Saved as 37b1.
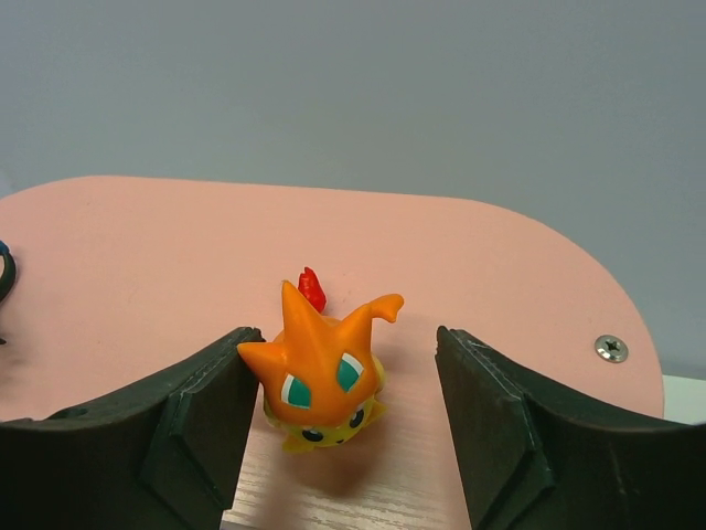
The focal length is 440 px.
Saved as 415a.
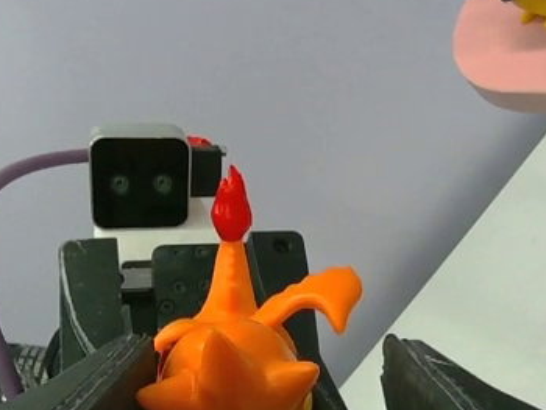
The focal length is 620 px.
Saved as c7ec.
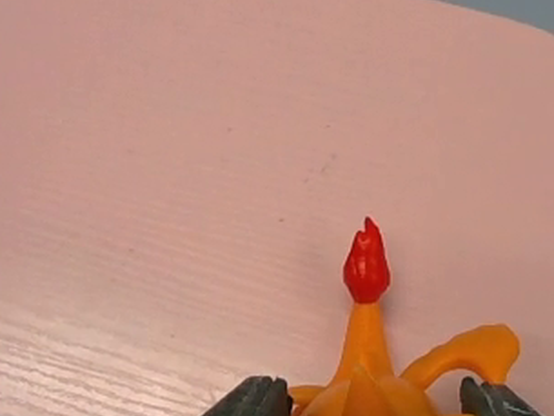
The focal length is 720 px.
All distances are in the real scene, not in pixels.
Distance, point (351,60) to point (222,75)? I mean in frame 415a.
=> 159 mm
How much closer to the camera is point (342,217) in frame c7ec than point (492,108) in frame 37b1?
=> 164 mm
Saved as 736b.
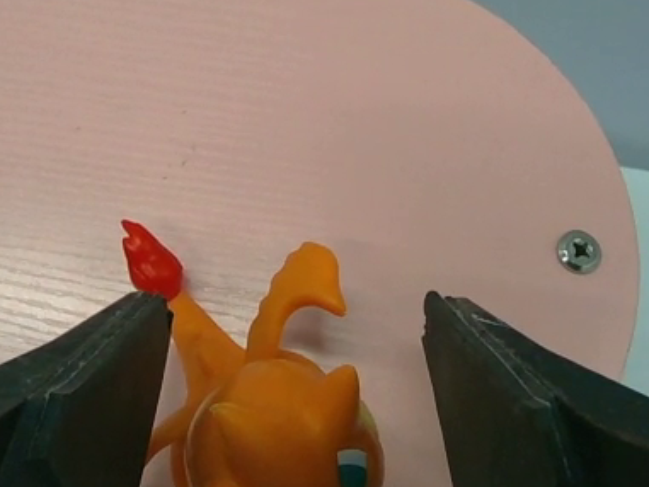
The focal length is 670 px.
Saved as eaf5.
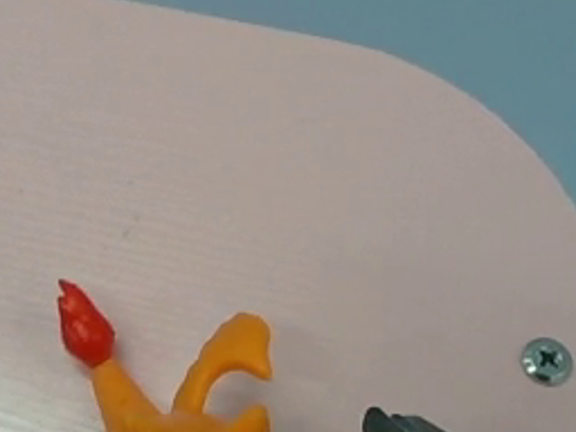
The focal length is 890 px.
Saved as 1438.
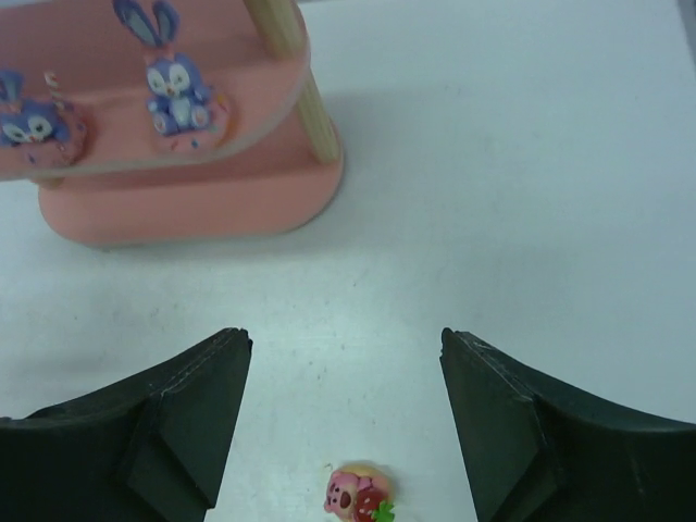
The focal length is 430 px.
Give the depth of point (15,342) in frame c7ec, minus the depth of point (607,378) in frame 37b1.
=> 31 mm
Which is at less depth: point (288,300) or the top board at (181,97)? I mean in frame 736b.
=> point (288,300)
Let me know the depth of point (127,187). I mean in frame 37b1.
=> 280 mm
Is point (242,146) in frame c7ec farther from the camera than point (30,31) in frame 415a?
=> no
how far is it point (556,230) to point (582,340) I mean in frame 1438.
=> 116 mm
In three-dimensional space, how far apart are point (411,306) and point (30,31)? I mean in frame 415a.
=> 532 mm
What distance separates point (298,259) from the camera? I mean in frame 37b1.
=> 227 mm
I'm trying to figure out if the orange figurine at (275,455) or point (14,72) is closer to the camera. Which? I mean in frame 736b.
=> the orange figurine at (275,455)
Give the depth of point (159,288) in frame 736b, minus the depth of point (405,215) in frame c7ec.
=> -46 mm
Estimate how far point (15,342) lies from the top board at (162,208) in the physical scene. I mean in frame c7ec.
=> 55 mm
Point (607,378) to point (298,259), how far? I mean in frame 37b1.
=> 149 mm
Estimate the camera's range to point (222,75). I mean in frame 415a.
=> 686 mm
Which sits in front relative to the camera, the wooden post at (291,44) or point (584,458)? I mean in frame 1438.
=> point (584,458)
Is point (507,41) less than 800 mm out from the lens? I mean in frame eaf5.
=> yes
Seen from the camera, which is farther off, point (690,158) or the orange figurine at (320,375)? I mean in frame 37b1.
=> point (690,158)
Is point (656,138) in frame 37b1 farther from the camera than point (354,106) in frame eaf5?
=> yes
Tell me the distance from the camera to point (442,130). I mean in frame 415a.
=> 803 mm
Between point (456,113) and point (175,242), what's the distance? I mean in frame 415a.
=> 620 mm
